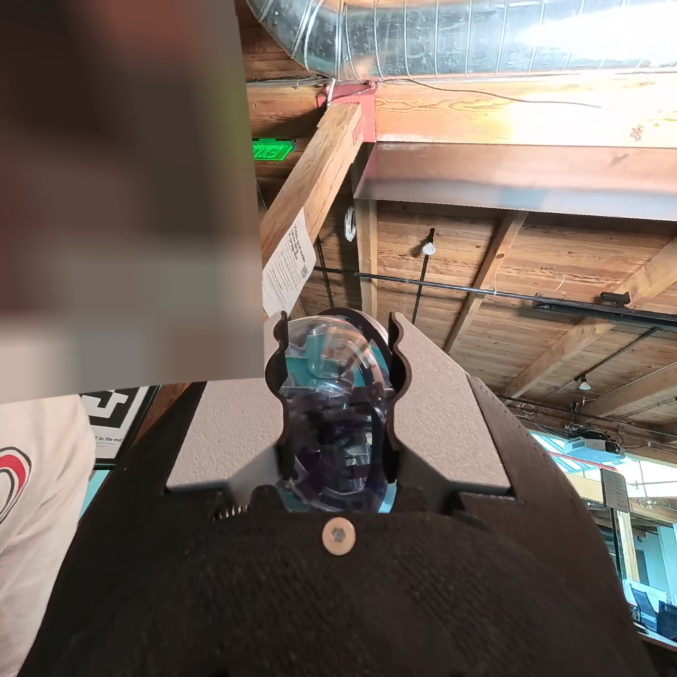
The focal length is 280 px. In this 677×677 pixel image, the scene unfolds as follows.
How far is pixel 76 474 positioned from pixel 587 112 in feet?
7.267

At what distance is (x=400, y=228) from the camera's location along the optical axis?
2.934 meters

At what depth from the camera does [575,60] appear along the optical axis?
1094 millimetres

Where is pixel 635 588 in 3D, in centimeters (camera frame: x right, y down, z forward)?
(419.2, 353.0, 400.8)

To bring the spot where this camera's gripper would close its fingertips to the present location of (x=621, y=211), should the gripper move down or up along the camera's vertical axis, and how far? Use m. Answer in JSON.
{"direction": "up", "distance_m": 0.528}

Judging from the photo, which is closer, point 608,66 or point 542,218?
point 608,66

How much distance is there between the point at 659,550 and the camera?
186.61 inches

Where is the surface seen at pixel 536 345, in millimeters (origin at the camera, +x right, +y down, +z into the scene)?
(2712, 94, 3897)

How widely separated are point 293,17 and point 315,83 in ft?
1.723

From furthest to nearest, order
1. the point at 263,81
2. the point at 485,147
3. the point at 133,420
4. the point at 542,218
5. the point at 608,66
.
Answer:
the point at 542,218
the point at 263,81
the point at 485,147
the point at 608,66
the point at 133,420

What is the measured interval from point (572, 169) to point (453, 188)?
0.582m

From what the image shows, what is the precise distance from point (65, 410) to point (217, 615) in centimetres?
40.3

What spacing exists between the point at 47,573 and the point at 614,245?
358.9 cm

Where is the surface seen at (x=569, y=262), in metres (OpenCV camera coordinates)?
(2.196, -0.724, 2.694)

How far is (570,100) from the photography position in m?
1.364

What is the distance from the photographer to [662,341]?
3204 mm

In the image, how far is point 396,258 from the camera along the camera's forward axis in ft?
10.802

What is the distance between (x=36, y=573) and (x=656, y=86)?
7.762 feet

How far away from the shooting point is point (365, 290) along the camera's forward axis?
11.418ft

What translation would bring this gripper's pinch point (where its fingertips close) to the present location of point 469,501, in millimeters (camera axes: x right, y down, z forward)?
(27, 48, -94)

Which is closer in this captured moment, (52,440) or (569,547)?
(569,547)

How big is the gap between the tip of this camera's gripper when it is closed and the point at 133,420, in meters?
0.783

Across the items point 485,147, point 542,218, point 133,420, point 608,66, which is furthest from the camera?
point 542,218

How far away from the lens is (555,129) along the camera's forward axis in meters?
1.465

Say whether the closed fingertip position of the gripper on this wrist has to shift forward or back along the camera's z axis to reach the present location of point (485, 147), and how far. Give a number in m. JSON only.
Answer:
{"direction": "forward", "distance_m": 1.433}

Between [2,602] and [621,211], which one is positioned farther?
[621,211]

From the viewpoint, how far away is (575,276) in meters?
2.808
